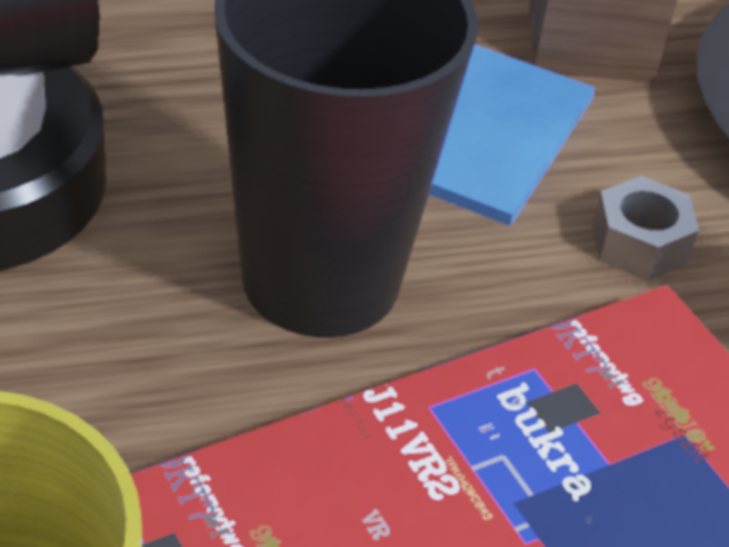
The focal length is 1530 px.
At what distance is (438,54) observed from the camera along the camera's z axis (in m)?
0.48

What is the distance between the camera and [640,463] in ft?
1.51

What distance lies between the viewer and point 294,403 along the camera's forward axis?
488 millimetres

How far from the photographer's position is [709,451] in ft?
1.53

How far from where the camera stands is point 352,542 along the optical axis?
43.2 centimetres

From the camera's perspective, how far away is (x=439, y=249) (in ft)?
1.79

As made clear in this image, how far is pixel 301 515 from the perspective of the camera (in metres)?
0.44

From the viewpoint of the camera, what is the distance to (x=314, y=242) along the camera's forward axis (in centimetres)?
47.2

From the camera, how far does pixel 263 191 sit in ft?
1.52
